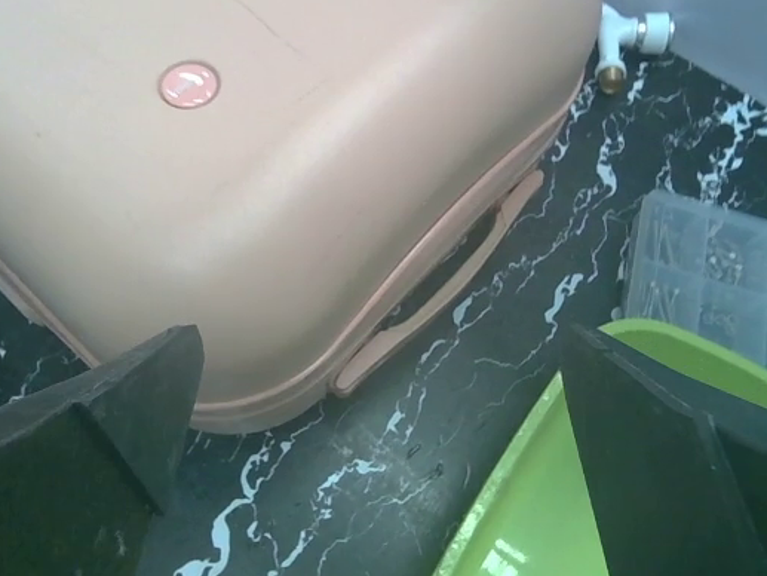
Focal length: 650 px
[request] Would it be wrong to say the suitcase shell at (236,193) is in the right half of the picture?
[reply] yes
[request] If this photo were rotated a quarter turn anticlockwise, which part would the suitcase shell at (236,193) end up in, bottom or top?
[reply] bottom
